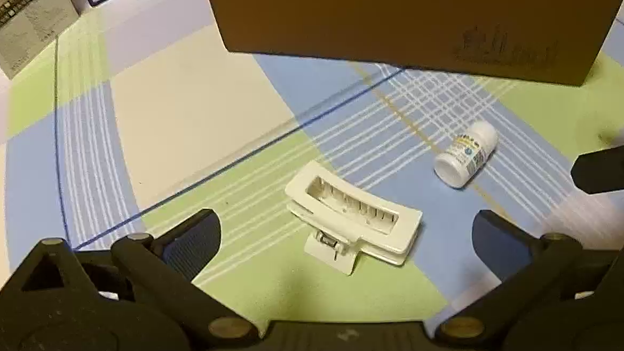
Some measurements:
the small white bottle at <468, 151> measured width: 0.03 metres
